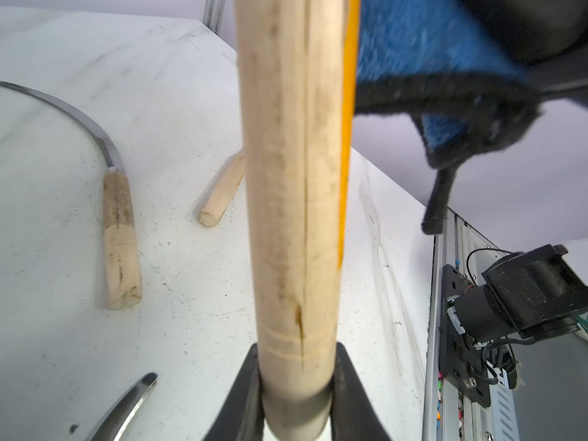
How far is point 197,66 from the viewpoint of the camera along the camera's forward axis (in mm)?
468

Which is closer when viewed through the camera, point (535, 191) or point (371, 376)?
point (371, 376)

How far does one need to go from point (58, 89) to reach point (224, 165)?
0.20m

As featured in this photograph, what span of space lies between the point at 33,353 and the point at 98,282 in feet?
0.17

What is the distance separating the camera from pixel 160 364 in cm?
19.5

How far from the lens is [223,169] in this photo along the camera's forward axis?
344 millimetres

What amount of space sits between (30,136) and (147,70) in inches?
8.10

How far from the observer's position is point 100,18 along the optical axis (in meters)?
0.42

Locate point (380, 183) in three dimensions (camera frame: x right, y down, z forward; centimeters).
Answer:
(18.5, -7.4, 52.7)

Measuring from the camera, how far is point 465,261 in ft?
1.63

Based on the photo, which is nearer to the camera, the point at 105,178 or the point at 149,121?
the point at 105,178

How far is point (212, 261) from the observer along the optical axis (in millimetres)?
260

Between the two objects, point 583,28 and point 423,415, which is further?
point 423,415

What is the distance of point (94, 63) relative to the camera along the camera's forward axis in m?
0.35

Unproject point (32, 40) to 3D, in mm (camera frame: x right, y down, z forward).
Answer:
(-339, -219, 326)

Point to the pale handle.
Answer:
(292, 229)

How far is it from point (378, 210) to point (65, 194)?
17.23 inches

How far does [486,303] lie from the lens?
32.7cm
